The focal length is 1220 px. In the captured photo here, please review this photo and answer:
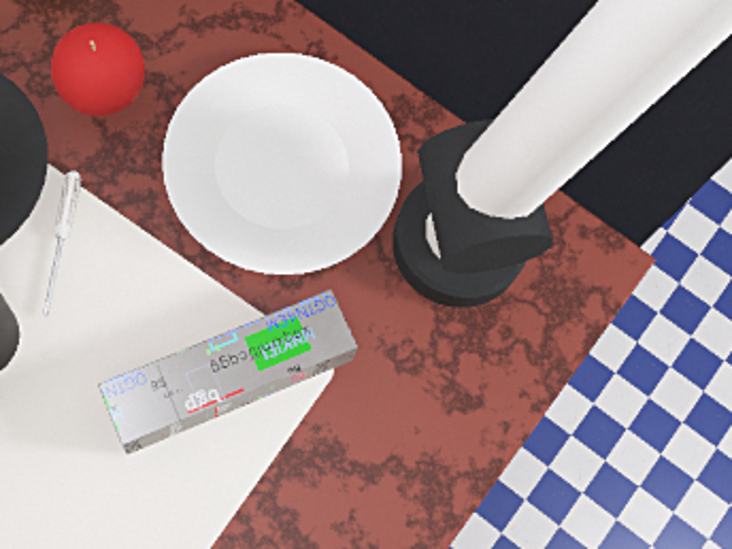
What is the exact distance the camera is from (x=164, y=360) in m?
0.857

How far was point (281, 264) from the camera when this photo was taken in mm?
919

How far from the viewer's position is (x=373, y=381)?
0.915m

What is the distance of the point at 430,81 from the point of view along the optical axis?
53.17 inches

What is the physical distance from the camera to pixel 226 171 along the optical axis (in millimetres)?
947

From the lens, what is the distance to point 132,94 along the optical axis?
3.029 ft
